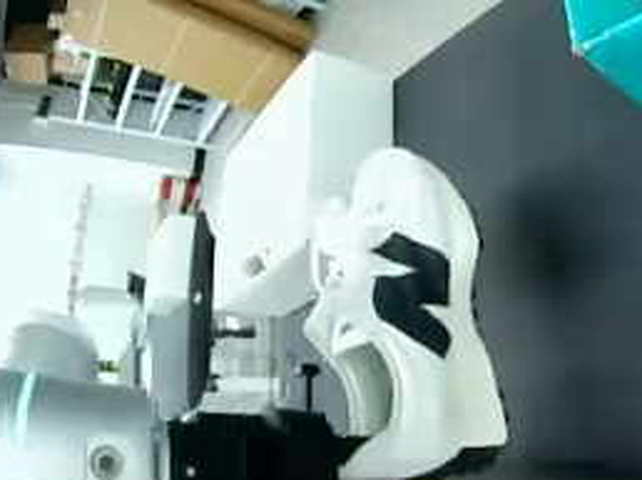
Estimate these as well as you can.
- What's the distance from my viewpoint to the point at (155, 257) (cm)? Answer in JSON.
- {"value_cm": 200.5}
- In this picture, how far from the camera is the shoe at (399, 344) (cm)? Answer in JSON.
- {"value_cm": 35.1}
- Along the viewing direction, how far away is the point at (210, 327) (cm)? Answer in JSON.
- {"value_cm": 182.1}
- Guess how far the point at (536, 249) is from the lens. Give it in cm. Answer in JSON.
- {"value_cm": 49.2}
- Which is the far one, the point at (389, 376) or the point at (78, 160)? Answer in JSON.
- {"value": "point at (78, 160)"}
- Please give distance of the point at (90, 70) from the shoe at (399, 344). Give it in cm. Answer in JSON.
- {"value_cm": 482.3}
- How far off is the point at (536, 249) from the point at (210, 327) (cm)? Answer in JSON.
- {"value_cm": 148.8}
